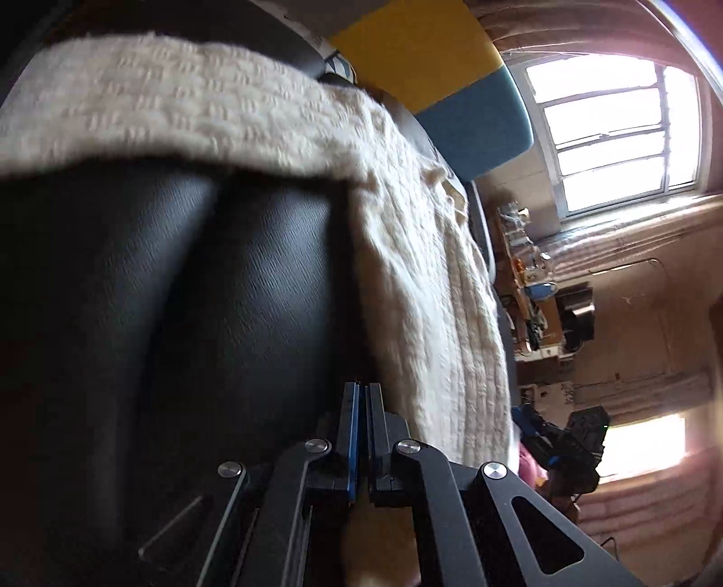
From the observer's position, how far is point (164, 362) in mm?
90

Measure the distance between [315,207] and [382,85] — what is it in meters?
0.802

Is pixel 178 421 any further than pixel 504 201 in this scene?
No

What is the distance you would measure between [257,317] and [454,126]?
97.9 centimetres

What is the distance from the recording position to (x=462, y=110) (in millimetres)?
699

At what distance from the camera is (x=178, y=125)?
9.0 centimetres

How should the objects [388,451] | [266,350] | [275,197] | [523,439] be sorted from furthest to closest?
[523,439] → [275,197] → [266,350] → [388,451]

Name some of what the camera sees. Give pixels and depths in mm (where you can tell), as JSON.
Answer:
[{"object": "leather seat", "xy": [181, 294], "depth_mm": 101}, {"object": "window", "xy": [610, 131]}, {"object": "cluttered shelf", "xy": [533, 280], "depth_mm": 1512}]

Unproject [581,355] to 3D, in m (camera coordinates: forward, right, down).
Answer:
(2.317, 2.409, 0.424)

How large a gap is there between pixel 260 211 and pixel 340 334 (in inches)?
3.22

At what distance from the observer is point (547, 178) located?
1.140 m

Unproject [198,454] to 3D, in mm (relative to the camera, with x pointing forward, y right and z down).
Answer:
(87, -64, 55)

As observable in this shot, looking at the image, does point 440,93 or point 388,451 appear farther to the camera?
point 440,93

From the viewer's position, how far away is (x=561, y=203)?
1.290m

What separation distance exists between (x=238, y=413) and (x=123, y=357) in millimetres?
54

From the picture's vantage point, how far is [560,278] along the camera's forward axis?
1.519 metres

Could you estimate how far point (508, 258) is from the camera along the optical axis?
1.137m

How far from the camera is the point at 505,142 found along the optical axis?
80.1 centimetres
